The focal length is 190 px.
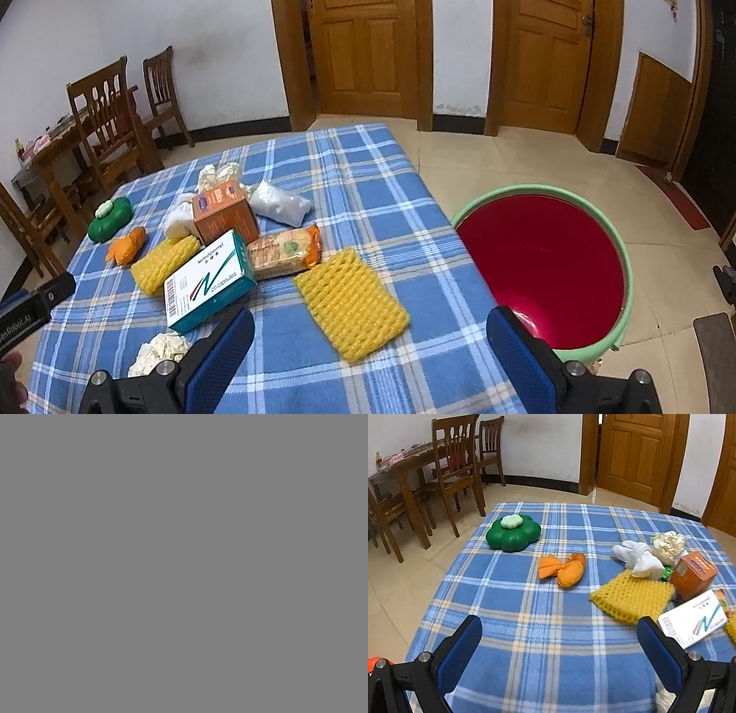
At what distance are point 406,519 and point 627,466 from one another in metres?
2.681

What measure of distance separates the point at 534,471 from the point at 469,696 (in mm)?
2186

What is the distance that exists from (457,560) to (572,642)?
22.7 cm

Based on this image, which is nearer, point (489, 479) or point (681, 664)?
point (681, 664)

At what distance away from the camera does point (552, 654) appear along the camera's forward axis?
0.579 feet

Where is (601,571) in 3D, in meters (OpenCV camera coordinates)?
(0.071, 0.012, 0.262)

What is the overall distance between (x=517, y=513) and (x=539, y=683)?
1.134 ft

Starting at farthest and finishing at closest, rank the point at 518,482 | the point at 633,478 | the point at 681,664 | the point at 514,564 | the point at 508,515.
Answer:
the point at 518,482, the point at 633,478, the point at 508,515, the point at 514,564, the point at 681,664

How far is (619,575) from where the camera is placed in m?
0.239

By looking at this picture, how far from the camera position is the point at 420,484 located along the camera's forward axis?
6.174ft

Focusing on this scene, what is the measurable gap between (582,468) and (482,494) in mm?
1033

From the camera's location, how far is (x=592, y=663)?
16.6cm

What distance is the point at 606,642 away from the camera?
184 millimetres

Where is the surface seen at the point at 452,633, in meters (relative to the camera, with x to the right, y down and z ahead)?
(-0.123, 0.085, 0.190)

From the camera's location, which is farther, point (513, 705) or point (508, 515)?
point (508, 515)

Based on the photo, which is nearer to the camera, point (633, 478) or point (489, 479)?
point (633, 478)

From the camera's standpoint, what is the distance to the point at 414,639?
177mm

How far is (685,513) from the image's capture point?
1431mm

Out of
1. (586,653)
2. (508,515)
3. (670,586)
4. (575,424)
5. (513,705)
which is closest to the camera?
(513,705)

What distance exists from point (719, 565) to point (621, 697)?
12.85 inches

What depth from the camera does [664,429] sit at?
1.183m

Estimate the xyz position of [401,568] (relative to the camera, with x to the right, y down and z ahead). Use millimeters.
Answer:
(-1212, 38, 1125)

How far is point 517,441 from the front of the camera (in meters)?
1.764
